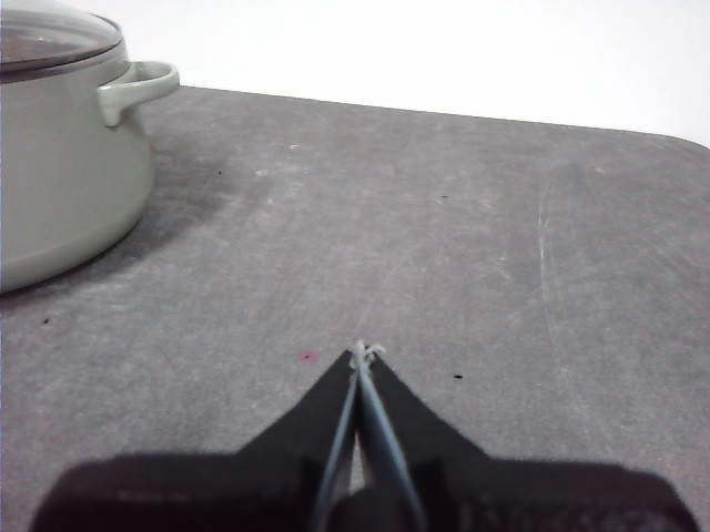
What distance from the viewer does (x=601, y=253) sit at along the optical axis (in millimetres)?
424

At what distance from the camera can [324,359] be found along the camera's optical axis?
0.966 ft

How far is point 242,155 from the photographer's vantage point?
21.13 inches

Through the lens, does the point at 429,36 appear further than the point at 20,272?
Yes

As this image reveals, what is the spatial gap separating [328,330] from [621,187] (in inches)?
15.78

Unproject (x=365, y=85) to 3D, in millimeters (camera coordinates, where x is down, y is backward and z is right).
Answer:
(-254, -711, 2)

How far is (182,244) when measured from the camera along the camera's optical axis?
38.3 centimetres

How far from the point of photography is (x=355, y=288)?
1.164ft

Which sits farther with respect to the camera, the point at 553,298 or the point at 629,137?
the point at 629,137

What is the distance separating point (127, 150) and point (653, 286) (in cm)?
39.5

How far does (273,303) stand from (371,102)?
0.475 meters

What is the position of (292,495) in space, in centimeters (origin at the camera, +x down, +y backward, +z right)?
(2.4, -5.2, -0.7)

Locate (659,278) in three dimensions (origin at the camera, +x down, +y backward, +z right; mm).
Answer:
(11, -397, 233)

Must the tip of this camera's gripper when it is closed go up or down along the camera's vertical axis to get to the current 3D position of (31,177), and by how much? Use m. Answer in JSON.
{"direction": "up", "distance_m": 0.074}

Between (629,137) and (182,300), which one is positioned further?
(629,137)

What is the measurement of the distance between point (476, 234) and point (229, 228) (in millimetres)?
210

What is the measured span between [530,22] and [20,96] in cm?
59.5

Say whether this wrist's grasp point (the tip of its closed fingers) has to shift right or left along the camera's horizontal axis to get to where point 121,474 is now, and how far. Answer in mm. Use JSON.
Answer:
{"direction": "left", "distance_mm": 26}

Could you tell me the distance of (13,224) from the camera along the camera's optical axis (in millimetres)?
278

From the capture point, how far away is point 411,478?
7.1 centimetres

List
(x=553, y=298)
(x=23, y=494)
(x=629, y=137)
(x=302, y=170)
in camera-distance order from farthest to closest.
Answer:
(x=629, y=137) → (x=302, y=170) → (x=553, y=298) → (x=23, y=494)

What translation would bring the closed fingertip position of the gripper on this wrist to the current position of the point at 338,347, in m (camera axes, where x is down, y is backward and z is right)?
(0.025, -0.170, -0.015)

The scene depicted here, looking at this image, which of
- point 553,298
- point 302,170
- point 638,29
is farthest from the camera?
point 638,29

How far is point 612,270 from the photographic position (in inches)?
15.80

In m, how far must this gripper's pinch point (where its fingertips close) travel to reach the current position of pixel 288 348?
0.173

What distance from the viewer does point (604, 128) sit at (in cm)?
71.4

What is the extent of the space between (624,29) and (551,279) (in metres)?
0.443
